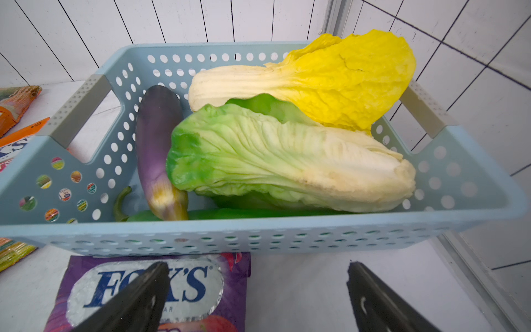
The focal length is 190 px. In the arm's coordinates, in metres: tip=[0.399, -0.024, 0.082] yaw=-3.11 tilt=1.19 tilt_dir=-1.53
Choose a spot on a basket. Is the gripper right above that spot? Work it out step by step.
Basket: pixel (467, 192)
Going straight down, the gripper lands at: (258, 296)
Error right in the picture ≈ 0.131 m
Error up in the picture ≈ 0.042 m
Picture right, in the arm's axes = (cos(yaw), sin(yaw)) = (cos(-3.11), sin(-3.11)) = (-1.000, -0.032)
Picture up, in the arm's axes = (-sin(yaw), cos(yaw)) = (0.032, -1.000)
Move = error right × picture right + error up × picture up = 0.131 × (-1.000, -0.032) + 0.042 × (0.032, -1.000) = (-0.130, -0.046) m
Target = tip + move = (0.399, -0.024) + (-0.130, -0.046) = (0.269, -0.070) m
Distance to move = √((-0.130)² + (-0.046)²) = 0.138 m
Lined up (within 0.02 m)? 0.138 ≥ 0.02, so no
